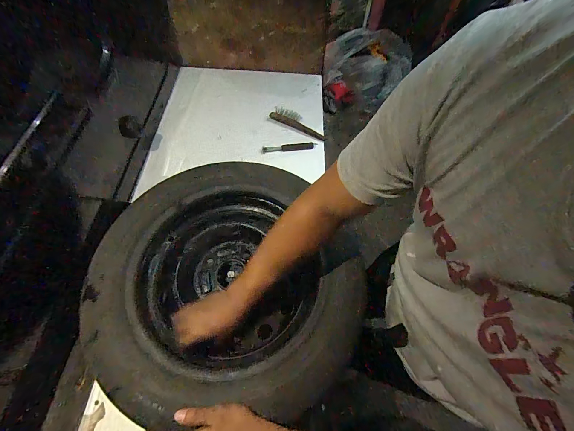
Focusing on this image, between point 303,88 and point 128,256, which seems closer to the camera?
point 128,256

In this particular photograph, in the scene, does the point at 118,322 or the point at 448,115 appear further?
the point at 118,322

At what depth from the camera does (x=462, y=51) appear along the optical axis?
21.9 cm

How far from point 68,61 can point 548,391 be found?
3.078 ft

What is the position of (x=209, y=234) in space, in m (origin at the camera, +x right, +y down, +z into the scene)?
(-0.167, 0.040, 0.588)

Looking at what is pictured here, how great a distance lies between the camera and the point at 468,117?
0.21 meters

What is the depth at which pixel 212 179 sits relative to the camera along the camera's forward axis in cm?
60.4

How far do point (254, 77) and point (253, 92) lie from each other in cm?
5.8

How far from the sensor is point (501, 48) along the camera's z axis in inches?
7.76

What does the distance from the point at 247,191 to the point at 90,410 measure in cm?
53.0

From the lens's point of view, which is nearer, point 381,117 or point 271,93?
point 381,117

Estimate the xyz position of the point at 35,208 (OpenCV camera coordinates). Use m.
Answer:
(-0.517, -0.015, 0.560)

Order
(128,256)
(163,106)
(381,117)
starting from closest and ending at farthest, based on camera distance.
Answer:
(381,117) → (128,256) → (163,106)

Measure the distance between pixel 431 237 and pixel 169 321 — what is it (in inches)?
18.10

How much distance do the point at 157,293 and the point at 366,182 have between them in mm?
439

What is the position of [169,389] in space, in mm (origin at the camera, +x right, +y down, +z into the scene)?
(-177, 263, 410)

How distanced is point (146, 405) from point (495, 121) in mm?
543

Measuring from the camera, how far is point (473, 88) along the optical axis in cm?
20.9

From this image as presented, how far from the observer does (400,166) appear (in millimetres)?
293

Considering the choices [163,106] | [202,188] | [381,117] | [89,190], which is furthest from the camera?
[163,106]

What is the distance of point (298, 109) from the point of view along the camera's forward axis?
3.399ft

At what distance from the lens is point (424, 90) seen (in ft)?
0.80

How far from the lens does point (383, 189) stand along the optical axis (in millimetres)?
322
